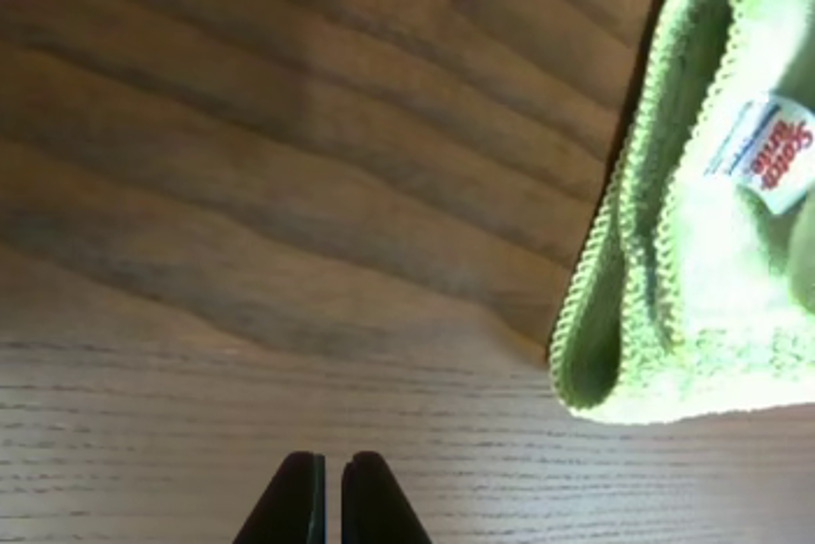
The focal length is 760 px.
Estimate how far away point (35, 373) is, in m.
0.121
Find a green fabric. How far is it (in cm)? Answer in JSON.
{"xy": [732, 315], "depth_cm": 16.6}
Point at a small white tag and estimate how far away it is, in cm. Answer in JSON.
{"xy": [779, 149], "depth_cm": 15.0}
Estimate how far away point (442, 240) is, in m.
0.150
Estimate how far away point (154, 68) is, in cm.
11.2
